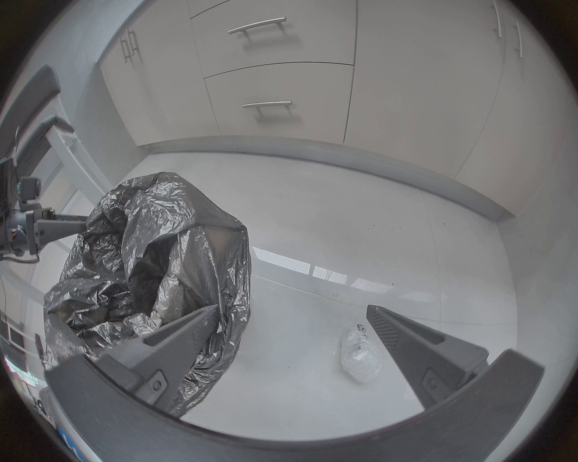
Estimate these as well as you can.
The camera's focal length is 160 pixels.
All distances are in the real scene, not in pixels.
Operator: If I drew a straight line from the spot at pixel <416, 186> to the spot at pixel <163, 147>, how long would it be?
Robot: 134.1 centimeters
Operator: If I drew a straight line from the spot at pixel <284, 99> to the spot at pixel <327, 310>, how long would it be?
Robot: 54.0 centimeters
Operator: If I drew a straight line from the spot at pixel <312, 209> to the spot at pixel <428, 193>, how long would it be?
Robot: 46.6 centimeters
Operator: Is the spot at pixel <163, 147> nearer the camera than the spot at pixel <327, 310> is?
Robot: Nope
